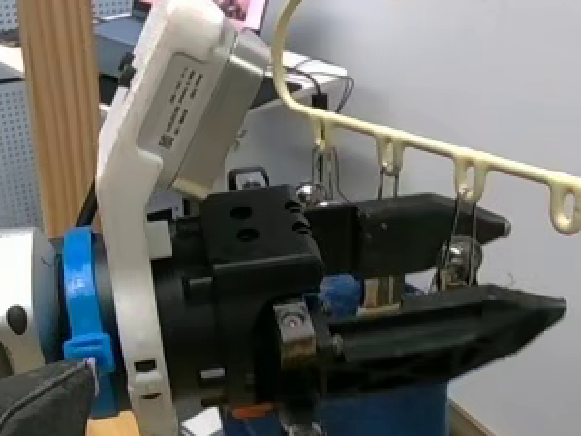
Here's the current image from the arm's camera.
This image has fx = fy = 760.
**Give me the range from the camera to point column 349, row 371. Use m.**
0.190 m

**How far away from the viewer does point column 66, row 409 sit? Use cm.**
9.3 cm

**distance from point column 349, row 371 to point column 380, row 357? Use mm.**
9 mm

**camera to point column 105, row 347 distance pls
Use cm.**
18.6 cm

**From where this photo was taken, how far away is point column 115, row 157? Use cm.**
17.8 cm

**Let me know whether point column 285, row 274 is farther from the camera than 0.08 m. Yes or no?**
yes

